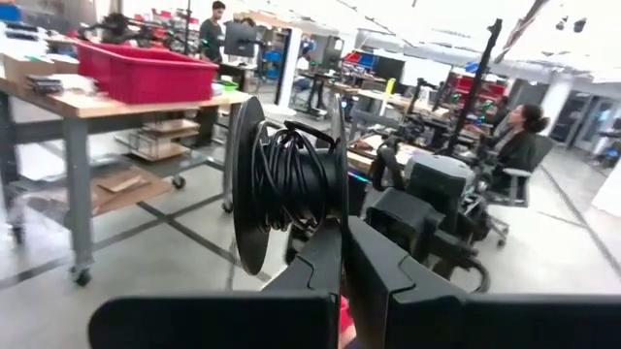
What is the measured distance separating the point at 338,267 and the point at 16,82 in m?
1.807

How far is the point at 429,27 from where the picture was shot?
202.30 inches

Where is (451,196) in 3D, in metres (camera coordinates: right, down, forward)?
(0.126, 0.017, 0.284)

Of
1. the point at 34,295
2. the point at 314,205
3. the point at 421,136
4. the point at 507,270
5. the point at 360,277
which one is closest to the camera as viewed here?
the point at 360,277

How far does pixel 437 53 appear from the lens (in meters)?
5.235

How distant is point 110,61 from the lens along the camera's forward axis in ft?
4.511

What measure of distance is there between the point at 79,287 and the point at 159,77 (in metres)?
1.167

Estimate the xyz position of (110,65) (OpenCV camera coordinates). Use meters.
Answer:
(-0.898, -0.496, 1.380)

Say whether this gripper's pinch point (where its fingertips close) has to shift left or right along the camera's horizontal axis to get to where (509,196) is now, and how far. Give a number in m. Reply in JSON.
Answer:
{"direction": "right", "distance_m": 1.830}

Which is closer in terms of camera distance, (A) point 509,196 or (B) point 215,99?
(B) point 215,99

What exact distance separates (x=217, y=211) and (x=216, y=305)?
2.705 metres

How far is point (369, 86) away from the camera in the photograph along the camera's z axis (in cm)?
533.7

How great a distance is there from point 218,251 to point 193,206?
2.080ft

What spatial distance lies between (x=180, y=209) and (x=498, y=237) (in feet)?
10.140

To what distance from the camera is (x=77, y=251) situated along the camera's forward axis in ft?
4.977

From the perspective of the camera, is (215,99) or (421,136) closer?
(215,99)

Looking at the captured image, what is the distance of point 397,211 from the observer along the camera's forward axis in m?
0.277

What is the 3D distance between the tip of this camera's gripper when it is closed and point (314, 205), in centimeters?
1.4

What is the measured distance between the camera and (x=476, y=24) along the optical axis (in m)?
4.870

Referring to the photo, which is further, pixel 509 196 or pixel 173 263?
pixel 509 196

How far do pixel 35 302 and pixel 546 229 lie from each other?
185.15 inches

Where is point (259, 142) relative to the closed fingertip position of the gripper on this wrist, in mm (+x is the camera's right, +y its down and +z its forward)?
(-30, -32, 9)

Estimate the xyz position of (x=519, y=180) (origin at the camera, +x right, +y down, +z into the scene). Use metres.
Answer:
(1.936, 0.035, 2.910)

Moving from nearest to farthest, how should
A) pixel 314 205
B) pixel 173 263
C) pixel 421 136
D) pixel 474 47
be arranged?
1. pixel 314 205
2. pixel 173 263
3. pixel 421 136
4. pixel 474 47

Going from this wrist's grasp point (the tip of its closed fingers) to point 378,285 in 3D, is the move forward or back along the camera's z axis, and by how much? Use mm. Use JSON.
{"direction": "back", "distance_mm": 44}

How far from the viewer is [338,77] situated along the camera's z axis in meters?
5.776

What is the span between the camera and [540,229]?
145.02 inches
